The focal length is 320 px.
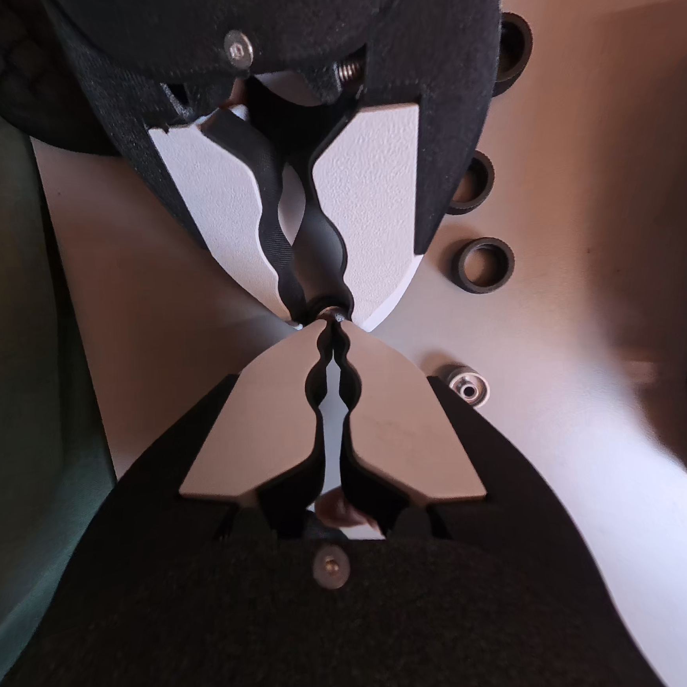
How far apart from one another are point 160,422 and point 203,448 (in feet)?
0.426

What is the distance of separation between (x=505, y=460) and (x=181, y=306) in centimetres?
15.9

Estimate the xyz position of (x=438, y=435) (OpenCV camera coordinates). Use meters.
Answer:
(0.022, 0.023, 0.077)

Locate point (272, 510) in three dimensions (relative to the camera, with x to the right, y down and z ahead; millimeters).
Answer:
(-16, 36, 67)

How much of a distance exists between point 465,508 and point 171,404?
0.540 feet

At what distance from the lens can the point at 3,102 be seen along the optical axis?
0.448 feet

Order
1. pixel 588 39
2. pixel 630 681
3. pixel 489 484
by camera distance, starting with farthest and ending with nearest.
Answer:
pixel 588 39, pixel 489 484, pixel 630 681

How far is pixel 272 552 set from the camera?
0.051 m

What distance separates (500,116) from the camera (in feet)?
0.443

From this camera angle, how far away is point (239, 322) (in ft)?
0.531

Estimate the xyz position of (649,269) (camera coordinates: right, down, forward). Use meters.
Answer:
(0.128, -0.031, 0.140)

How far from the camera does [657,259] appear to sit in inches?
5.45

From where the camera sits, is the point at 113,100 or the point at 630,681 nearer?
the point at 630,681

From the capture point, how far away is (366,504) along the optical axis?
0.073m

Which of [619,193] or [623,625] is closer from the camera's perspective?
[623,625]

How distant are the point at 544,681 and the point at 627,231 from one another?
0.529 feet

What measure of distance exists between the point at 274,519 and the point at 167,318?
135 millimetres

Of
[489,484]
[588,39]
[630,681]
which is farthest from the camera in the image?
[588,39]

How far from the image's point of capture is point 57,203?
160 millimetres

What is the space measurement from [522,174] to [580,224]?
0.033 m

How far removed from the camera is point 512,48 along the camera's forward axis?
0.128 m

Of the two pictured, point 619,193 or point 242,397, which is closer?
point 242,397

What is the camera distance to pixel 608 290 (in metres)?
0.143
